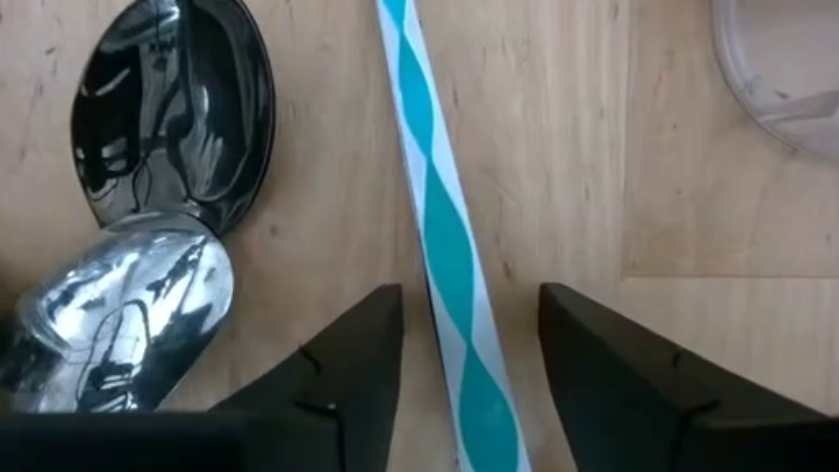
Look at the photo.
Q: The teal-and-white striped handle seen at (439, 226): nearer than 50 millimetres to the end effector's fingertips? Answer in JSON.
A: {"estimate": true}
